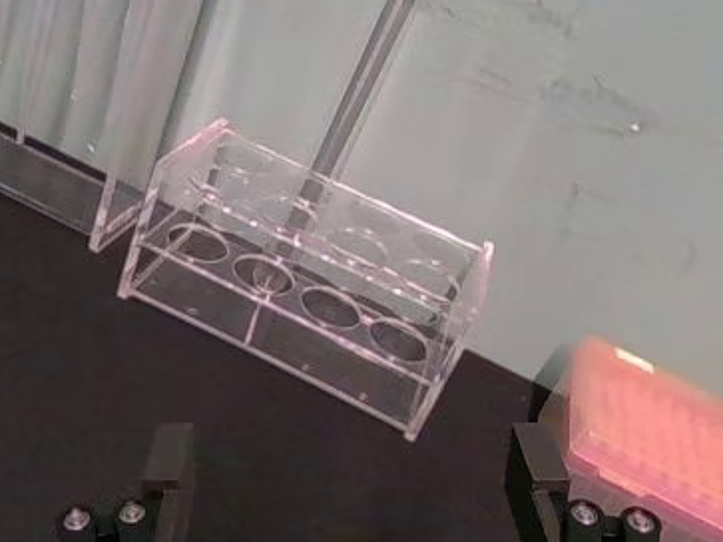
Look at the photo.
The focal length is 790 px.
Q: Can you tell me whether the spot at (110, 82) or the spot at (586, 485) is closer to the camera?
A: Pretty sure it's the spot at (586, 485).
Q: Camera-to-spot at (690, 427) range? I need it in millimeters.
A: 363 millimetres, roughly.
Q: depth from camera for the spot at (112, 224)
I need it in millimeters.
A: Looks like 392 millimetres.
Q: Work out how far the spot at (34, 102) is from the camera's viewpoint. I need it in millimeters.
A: I'd say 440 millimetres.
